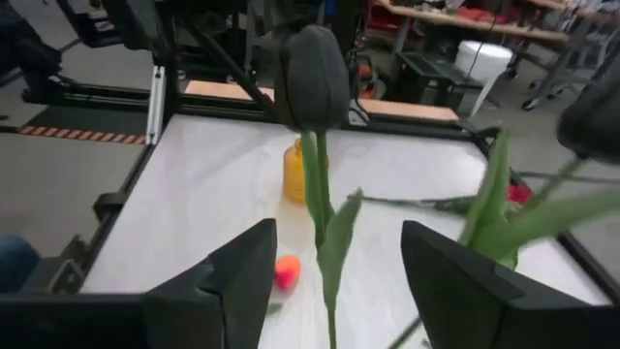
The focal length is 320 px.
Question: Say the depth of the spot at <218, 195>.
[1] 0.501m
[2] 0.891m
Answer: 1

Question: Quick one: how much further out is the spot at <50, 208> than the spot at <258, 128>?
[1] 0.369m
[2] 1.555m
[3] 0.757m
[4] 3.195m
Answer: 3

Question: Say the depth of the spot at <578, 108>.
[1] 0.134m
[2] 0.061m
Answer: 1

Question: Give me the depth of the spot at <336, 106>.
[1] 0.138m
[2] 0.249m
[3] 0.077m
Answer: 1

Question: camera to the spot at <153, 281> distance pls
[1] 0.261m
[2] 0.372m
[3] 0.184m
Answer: 2

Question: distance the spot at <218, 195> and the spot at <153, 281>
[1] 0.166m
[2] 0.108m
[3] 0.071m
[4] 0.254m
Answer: 1

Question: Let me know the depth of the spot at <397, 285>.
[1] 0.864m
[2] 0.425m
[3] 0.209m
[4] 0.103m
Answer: 2

